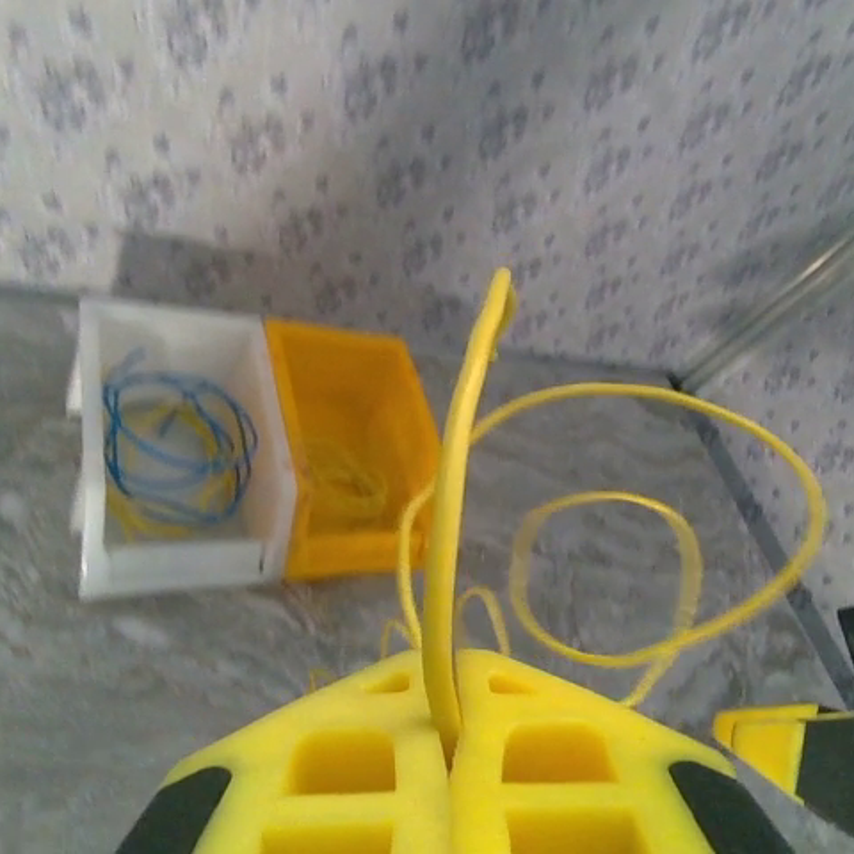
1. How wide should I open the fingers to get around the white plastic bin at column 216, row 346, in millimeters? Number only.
119
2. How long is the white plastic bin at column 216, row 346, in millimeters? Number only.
186
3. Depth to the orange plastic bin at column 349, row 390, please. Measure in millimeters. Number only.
589
